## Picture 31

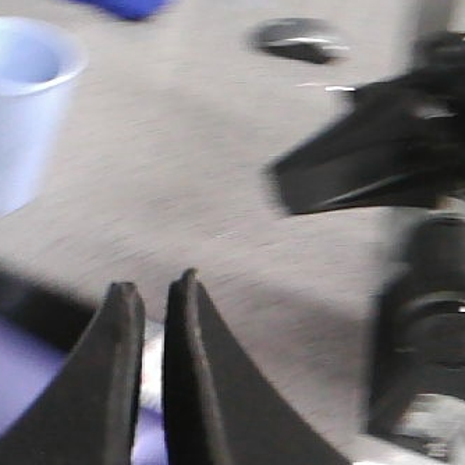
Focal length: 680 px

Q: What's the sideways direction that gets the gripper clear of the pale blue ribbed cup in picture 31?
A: Right
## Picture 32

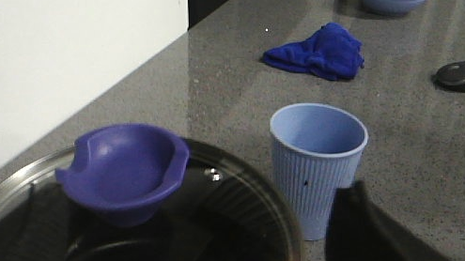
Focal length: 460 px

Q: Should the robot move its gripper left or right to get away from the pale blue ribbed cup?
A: Left
